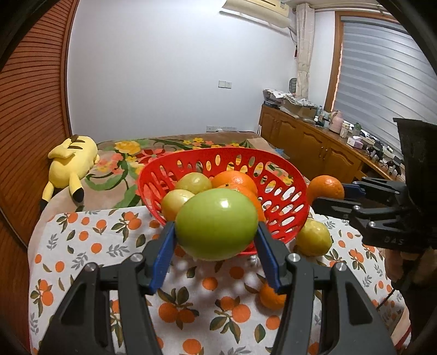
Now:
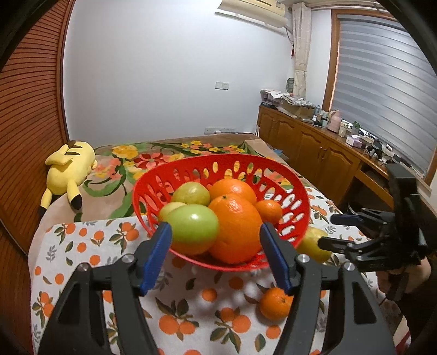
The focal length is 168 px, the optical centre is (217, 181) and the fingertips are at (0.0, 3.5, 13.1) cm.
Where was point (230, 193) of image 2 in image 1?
[232, 182]
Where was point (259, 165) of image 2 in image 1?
[260, 159]
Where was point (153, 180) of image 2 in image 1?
[158, 169]
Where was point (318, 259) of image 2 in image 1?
[317, 250]
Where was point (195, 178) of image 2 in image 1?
[198, 170]
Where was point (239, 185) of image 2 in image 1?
[241, 176]
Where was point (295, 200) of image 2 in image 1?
[296, 192]
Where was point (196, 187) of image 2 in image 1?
[199, 177]
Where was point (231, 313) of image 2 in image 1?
[231, 302]
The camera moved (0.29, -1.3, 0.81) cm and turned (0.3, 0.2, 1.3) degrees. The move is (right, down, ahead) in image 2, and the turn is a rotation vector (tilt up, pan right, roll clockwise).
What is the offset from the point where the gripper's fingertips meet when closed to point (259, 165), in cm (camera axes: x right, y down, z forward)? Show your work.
Match in image 1: (260, 159)
Lens distortion: small
With the camera's turn undone = (260, 159) rotated by (-0.3, -0.2, -1.3) degrees = (259, 159)
Disparity in y = 159 - 165 = -6 px, too small to triangulate
Estimated depth ≈ 31.6 cm
Right of the camera = (x - centre x) × depth / focal length = (259 - 217) × 31.6 / 168 = 7.9 cm
Down from the camera = (y - centre y) × depth / focal length = (165 - 181) × 31.6 / 168 = -3.0 cm
Offset = (right, down, depth) - fingertips = (7.9, -3.0, 31.6) - (0.0, 3.5, 13.1) = (7.9, -6.5, 18.5) cm
Between the fingers? no
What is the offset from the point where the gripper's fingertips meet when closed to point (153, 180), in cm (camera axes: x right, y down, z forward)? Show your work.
Match in image 1: (158, 169)
Lens distortion: small
With the camera's turn undone = (158, 169) rotated by (-0.3, -0.2, -1.3) degrees = (157, 171)
Disparity in y = 171 - 180 = -9 px, too small to triangulate
Estimated depth ≈ 24.6 cm
Right of the camera ≈ -9.8 cm
Down from the camera ≈ -0.2 cm
Offset = (right, down, depth) - fingertips = (-9.8, -0.2, 24.6) - (0.0, 3.5, 13.1) = (-9.8, -3.7, 11.5) cm
Between the fingers? no
